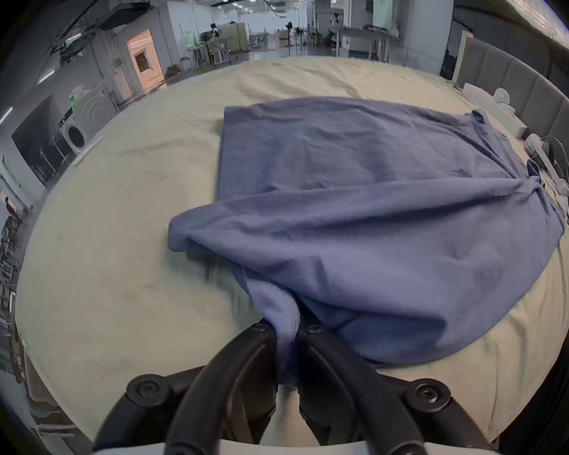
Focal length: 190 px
Q: In this picture, how far from the camera is the point at <270, 115>? Measure in millimetres.
A: 212 millimetres
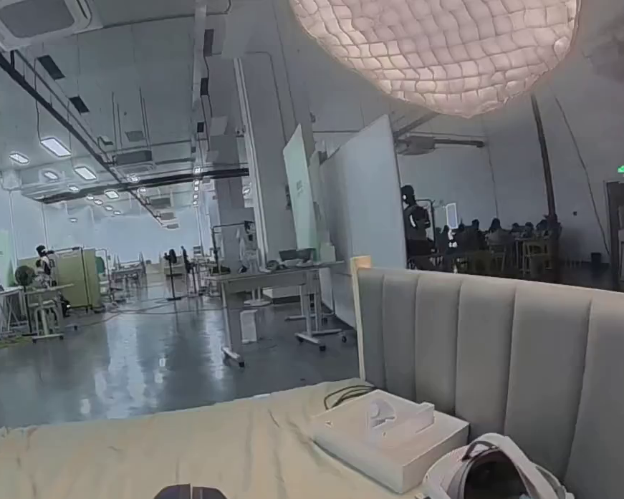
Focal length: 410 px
Q: In this picture, how far from the camera is the point at <325, 138>? Measure in millimetres.
A: 7159 millimetres
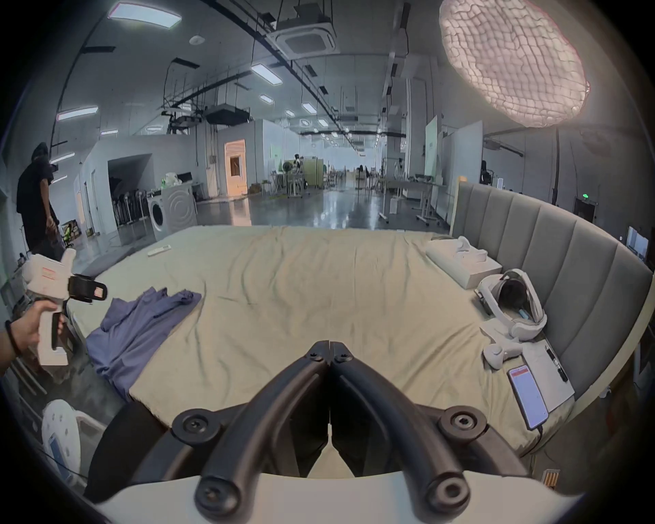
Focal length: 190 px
Q: In this picture, how far from the camera is the point at <353, 246>? Measure in millimetres.
A: 878 millimetres
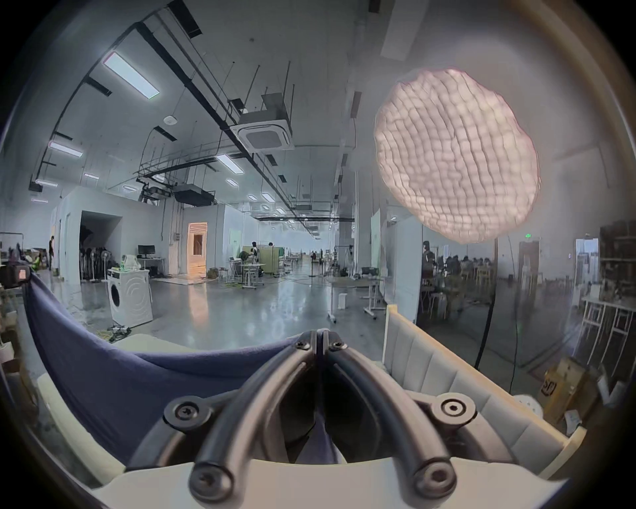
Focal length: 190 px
Q: In this picture, how far from the camera is the point at <289, 257>? Measure in millimetres.
A: 7076 millimetres
